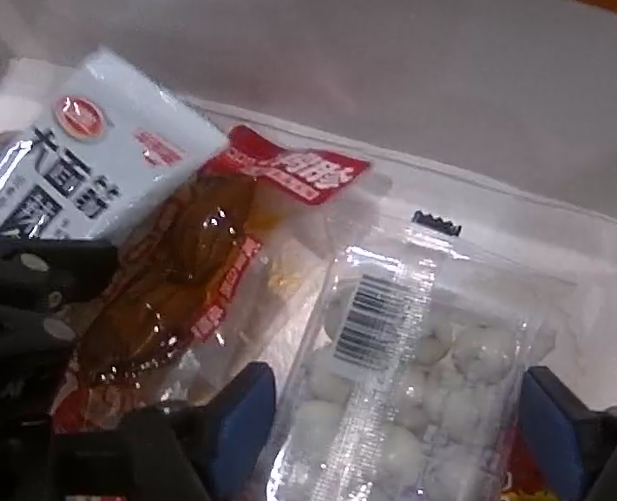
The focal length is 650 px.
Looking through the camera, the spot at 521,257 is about 8.4 inches away.
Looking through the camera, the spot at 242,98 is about 9.1 inches away.
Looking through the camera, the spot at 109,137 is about 7.5 inches away.
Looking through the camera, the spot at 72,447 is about 3.4 inches away.
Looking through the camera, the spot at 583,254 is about 8.3 inches away.
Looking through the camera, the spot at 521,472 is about 6.6 inches away.
